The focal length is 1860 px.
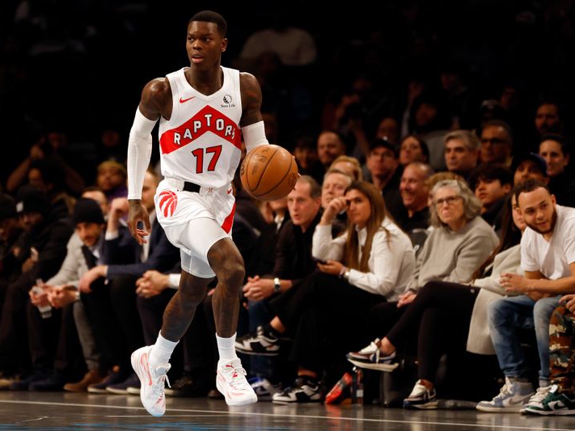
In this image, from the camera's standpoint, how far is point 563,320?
11.0 metres

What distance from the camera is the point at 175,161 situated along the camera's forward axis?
10073 mm

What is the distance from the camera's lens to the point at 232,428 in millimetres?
9934

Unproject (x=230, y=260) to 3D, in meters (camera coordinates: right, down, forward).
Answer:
(-0.29, 0.23, 9.45)

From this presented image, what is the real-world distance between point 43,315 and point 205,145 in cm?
631

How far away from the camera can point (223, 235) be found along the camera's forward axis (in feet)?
31.7

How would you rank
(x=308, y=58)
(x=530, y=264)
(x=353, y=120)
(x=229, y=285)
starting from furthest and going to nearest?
(x=308, y=58), (x=353, y=120), (x=530, y=264), (x=229, y=285)

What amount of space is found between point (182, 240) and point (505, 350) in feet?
8.95

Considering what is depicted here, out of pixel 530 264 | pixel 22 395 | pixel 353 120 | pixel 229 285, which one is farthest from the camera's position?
pixel 353 120

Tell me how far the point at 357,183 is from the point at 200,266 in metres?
3.71

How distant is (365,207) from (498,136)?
6.37 ft

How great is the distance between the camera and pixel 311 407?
12.3 metres

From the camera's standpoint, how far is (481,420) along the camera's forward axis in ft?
35.0

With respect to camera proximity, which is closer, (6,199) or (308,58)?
(6,199)

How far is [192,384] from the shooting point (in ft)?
46.8

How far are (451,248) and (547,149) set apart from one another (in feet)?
5.29

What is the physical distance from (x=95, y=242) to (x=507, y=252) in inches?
192

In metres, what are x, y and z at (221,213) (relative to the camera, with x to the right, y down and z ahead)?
(-0.36, -0.01, 10.18)

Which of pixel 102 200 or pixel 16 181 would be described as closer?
pixel 102 200

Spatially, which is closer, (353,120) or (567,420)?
(567,420)

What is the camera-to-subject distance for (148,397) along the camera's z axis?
34.3ft

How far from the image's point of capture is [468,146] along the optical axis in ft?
49.0

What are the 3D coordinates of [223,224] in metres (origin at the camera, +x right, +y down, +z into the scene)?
(-0.35, 0.05, 10.20)
